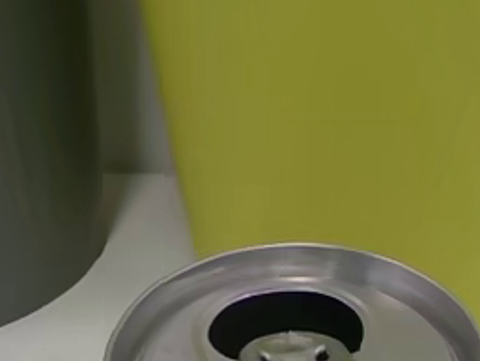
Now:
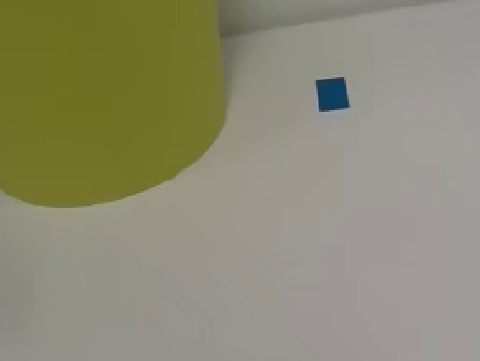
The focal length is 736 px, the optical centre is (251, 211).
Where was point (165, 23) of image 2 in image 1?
out of view
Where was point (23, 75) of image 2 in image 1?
[339, 187]
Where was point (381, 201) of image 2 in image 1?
out of view
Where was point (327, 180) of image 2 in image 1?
out of view
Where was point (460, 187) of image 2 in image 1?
out of view
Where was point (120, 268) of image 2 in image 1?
out of view
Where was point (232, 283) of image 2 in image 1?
out of view
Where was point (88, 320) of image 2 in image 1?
out of view
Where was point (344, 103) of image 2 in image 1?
out of view
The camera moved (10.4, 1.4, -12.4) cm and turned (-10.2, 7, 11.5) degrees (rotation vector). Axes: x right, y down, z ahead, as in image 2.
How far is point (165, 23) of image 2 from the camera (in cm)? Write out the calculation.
Same point in image 1: out of view, so can't triangulate
Depth ~ 36.8 cm
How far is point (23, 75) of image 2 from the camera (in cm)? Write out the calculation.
Same point in image 1: (339, 187)
Lens distortion: small
With the camera's turn undone = (339, 187) rotated by (10.2, -7, -11.5) degrees = (230, 47)
Parallax in x = 230 - 23 = 207 px
Pixels from centre = 230 - 251 = -21 px
Depth = (focal length * move right - pixels from centre * move ahead) / parallax = (736 * 10.4 - (-21) * (-12.4)) / 207 = (7654.4 - 260.4) / 207 = 7394 / 207 = 35.7 cm
